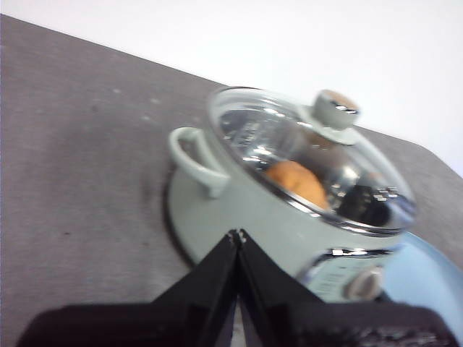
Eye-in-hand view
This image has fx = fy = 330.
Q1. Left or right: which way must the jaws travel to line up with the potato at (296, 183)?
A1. The answer is right.

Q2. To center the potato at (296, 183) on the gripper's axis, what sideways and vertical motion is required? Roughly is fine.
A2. You'd move 0.06 meters to the right and 0.06 meters down.

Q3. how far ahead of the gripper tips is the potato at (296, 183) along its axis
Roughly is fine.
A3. Looks like 0.21 meters.

